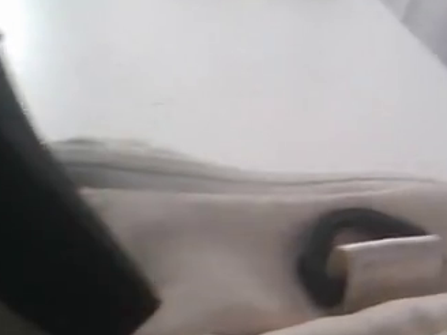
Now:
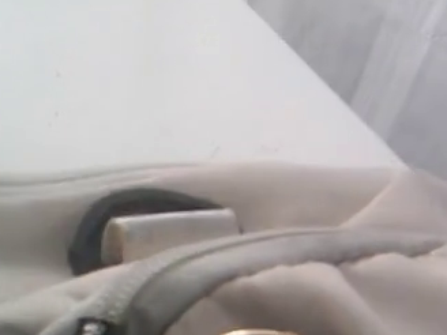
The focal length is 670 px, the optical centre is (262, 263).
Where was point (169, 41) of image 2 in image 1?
[330, 63]
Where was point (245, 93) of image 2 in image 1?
[401, 114]
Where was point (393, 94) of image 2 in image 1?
out of view
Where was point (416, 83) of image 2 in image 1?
out of view
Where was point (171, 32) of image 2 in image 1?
[331, 54]
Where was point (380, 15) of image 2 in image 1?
out of view
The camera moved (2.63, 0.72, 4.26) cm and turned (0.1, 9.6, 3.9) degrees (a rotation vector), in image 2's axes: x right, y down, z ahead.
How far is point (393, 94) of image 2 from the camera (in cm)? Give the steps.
Match in image 1: out of view, so can't triangulate
Estimated depth ≈ 62.2 cm
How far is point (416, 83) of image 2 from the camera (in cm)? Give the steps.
Match in image 1: out of view, so can't triangulate
Estimated depth ≈ 59.7 cm
